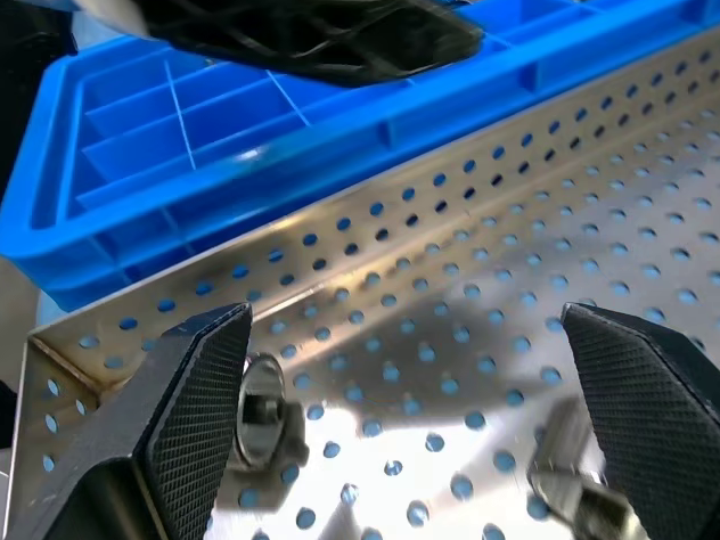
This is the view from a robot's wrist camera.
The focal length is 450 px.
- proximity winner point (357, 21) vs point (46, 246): point (357, 21)
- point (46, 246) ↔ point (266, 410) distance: 10 cm
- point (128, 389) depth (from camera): 6 cm
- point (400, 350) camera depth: 17 cm
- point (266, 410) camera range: 15 cm
